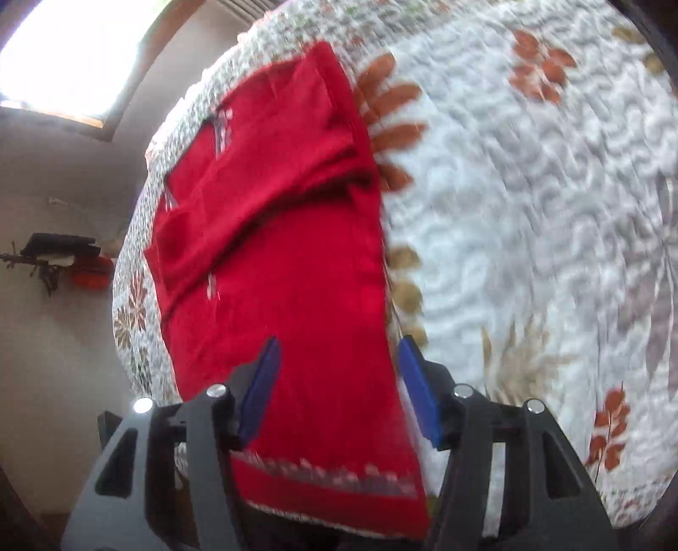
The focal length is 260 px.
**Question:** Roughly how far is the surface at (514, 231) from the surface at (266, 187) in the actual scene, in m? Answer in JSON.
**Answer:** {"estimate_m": 0.222}

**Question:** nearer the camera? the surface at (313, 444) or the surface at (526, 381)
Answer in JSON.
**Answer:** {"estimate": "surface at (526, 381)"}

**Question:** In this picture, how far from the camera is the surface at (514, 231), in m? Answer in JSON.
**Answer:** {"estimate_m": 0.148}

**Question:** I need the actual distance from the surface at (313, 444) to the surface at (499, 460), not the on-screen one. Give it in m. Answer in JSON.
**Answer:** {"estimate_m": 0.173}

